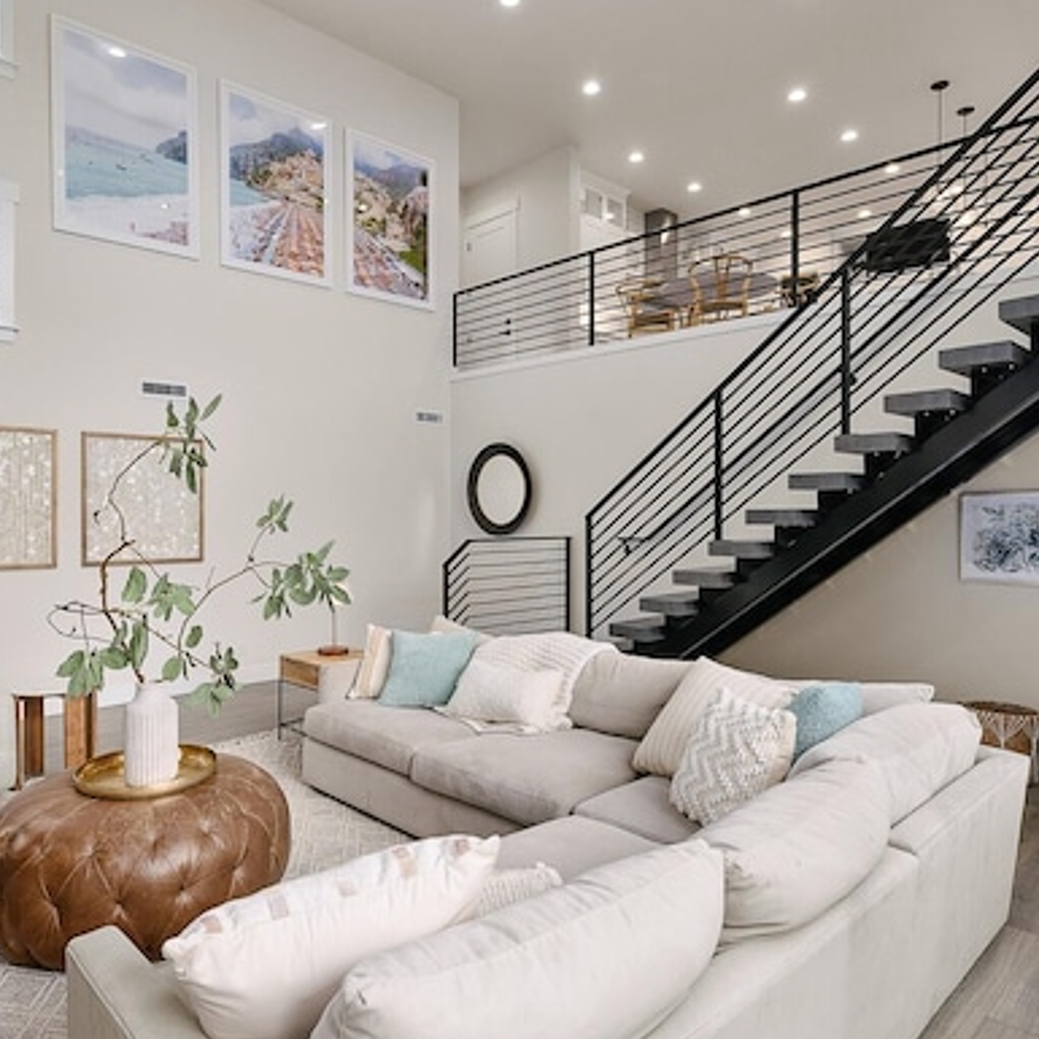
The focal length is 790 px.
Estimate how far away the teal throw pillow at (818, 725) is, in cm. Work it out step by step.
Opposite edges: (860, 685), (793, 764)
True size ≈ 35.5 cm
Size in pixels = √((860 − 793)² + (764 − 685)²) = 104 px
Depth = focal length × true size / size in pixels = 790 × 35.5 / 104 = 269.7 cm
